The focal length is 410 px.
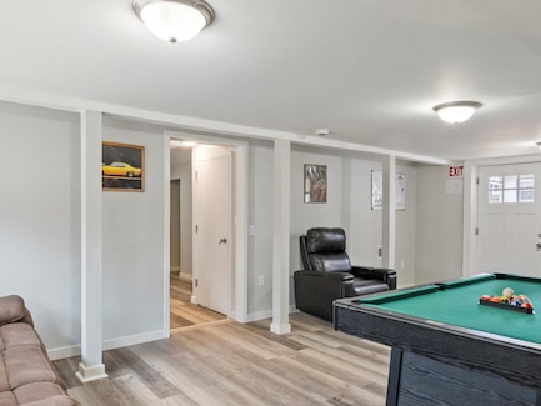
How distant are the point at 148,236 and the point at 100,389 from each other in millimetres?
1446

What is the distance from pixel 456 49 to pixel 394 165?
3.60m

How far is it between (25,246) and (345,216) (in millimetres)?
3990

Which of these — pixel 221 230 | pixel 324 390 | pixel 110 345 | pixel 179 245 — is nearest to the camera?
pixel 324 390

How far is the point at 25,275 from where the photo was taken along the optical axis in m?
3.22

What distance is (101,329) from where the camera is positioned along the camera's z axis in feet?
11.0

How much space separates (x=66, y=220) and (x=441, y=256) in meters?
5.66

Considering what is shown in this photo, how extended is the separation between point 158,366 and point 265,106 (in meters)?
2.27

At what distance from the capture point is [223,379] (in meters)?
3.09

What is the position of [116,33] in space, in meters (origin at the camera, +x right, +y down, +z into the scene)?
(-0.70, -0.77, 1.86)

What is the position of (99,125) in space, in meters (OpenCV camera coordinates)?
(-1.31, -0.59, 3.10)

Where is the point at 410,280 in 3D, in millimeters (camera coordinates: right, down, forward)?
(2360, 1318, 7039)

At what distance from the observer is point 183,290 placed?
6224mm

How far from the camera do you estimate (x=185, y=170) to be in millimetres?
6948

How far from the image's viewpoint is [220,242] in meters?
4.94

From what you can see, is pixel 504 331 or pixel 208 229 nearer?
pixel 504 331

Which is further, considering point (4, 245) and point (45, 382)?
point (4, 245)

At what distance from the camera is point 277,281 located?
4.28 metres

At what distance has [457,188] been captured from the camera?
260 inches

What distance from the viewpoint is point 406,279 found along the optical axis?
22.8 ft

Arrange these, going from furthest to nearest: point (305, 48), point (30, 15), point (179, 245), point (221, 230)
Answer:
1. point (179, 245)
2. point (221, 230)
3. point (305, 48)
4. point (30, 15)

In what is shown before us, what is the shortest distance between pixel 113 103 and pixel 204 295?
292 cm

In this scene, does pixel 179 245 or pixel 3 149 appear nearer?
pixel 3 149
